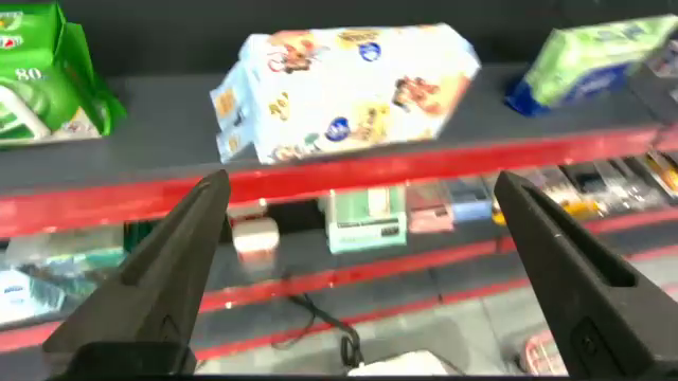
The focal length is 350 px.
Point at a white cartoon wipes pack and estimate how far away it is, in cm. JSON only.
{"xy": [344, 90], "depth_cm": 28.7}
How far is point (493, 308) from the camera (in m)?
1.31
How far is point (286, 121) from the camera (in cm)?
28.8
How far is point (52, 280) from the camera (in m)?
0.58
